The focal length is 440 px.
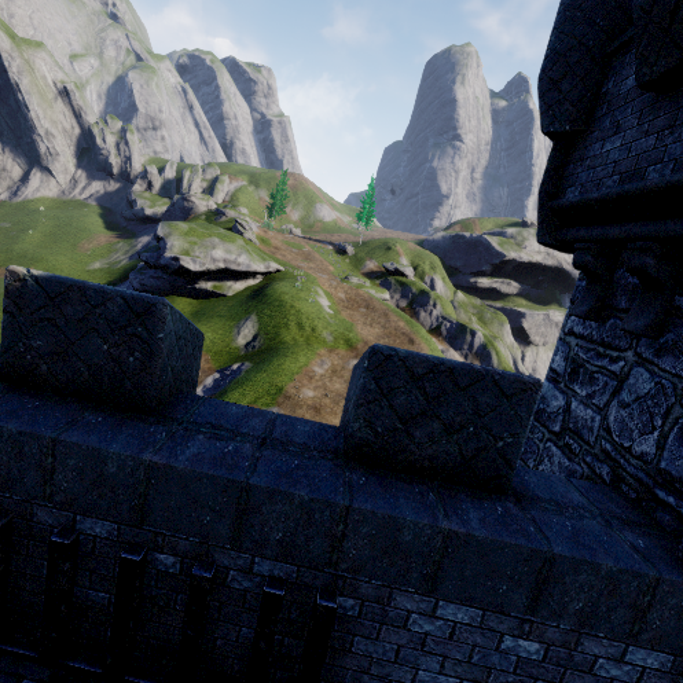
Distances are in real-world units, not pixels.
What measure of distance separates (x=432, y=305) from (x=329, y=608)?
176 feet

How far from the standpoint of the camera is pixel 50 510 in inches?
120

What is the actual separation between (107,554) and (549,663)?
324 centimetres

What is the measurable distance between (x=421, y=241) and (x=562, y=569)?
80.2 meters

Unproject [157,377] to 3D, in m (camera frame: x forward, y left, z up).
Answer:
(3.54, 1.53, -0.29)

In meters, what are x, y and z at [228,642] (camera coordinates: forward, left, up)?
(3.27, 0.85, -2.24)

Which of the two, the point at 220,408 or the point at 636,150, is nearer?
the point at 220,408

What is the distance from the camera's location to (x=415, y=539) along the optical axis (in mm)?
3066

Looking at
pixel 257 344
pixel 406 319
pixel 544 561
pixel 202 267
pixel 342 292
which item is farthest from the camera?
pixel 342 292

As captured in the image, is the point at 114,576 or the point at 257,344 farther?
the point at 257,344

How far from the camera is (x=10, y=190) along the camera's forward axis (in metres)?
71.9

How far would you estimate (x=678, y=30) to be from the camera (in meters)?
3.55

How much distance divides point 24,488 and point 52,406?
24.6 inches

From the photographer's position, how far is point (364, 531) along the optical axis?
306 cm

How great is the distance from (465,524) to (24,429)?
3.14 meters

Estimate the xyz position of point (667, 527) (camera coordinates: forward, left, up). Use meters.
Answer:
(3.77, -2.60, -1.49)

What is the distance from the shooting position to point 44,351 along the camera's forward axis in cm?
346

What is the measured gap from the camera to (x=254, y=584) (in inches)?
125

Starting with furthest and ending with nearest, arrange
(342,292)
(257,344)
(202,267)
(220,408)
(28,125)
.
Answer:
(28,125)
(342,292)
(202,267)
(257,344)
(220,408)

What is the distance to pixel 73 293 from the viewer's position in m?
3.36

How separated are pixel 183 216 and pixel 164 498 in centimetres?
6925

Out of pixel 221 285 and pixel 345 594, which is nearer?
pixel 345 594

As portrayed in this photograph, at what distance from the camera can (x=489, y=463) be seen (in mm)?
3627
